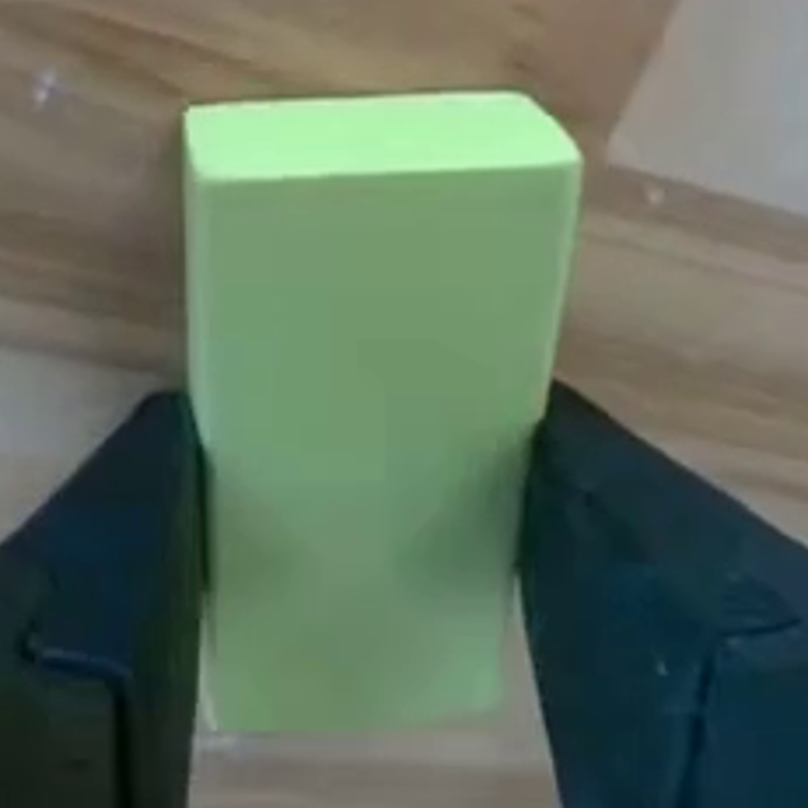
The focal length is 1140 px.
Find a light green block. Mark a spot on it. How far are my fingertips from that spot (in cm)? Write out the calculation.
Where the fingertips would meet: at (351, 440), depth ≈ 10.9 cm
Light green block: at (376, 204), depth ≈ 8.3 cm
Forward = object depth - fingertip depth = 8.3 - 10.9 = -2.6 cm
Right of the fingertips ≈ -0.1 cm
Down from the fingertips ≈ -2.2 cm
Distance = √(forward² + right² + down²) = √((-2.6)² + (-0.1)² + (-2.2)²) = 3.4 cm
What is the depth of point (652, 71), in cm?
9.2
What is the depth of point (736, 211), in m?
0.100
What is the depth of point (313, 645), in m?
0.101
